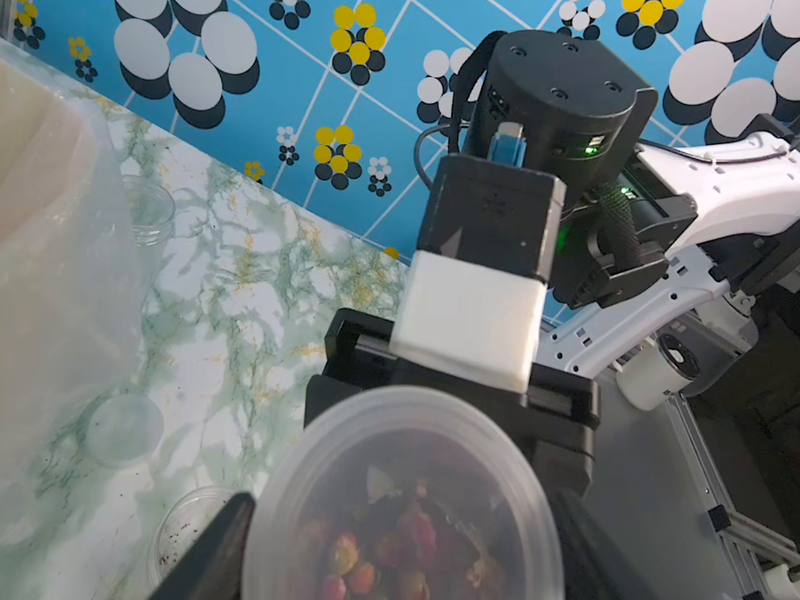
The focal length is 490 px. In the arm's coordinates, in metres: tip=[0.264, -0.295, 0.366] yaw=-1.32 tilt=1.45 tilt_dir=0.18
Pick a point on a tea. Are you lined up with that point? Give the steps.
Tea: pixel (388, 587)
Where the gripper would land if lowered straight down: (392, 516)
Error right in the picture ≈ -0.004 m
Error up in the picture ≈ -0.013 m
Picture right, in the arm's axes = (cos(yaw), sin(yaw)) = (cos(-1.32), sin(-1.32)) = (0.248, -0.969)
Picture up, in the arm's axes = (-sin(yaw), cos(yaw)) = (0.969, 0.248)
Move = error right × picture right + error up × picture up = -0.004 × (0.248, -0.969) + (-0.013) × (0.969, 0.248) = (-0.014, 0.001) m
New position = tip + move = (0.264, -0.295) + (-0.014, 0.001) = (0.250, -0.294) m
Distance to move = √((-0.014)² + 0.001²) = 0.014 m
Lined up (within 0.02 m)? 0.014 < 0.02, so yes
